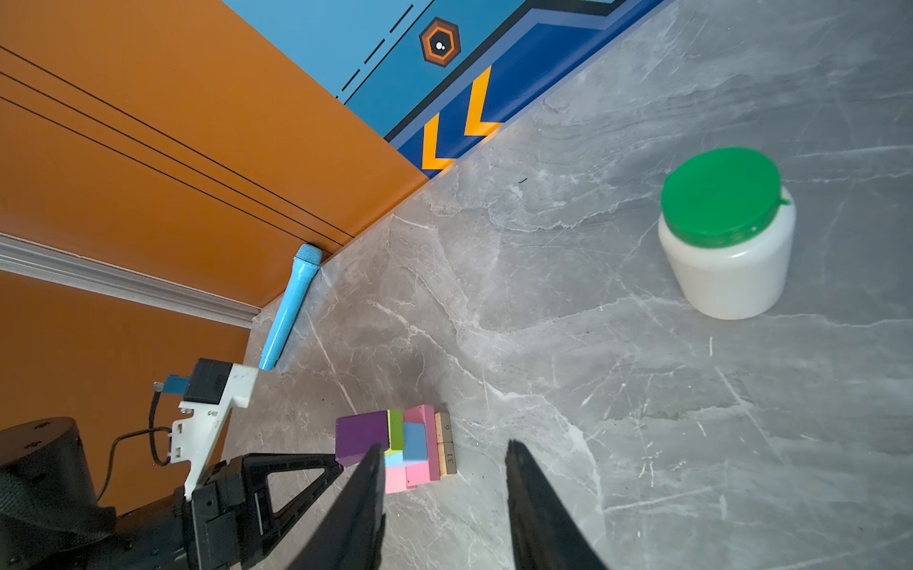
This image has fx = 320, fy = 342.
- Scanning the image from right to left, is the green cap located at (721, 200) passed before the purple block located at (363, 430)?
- yes
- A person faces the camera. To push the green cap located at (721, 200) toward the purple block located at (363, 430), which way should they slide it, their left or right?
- right
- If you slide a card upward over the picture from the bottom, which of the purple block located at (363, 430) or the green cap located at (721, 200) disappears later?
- the green cap
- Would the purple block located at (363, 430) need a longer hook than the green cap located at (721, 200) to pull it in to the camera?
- yes
